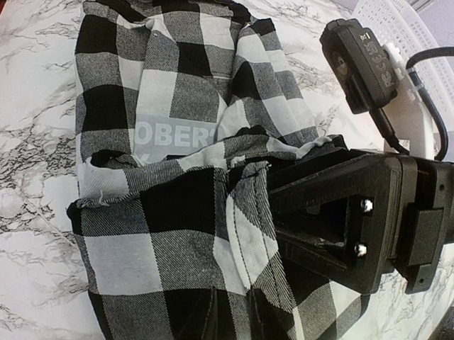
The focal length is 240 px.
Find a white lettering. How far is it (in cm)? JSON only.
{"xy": [180, 129], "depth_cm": 17.1}
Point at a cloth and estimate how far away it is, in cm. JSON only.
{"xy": [189, 102], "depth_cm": 16.8}
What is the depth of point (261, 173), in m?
0.115
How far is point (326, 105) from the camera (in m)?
0.270
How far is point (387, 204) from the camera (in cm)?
8.3
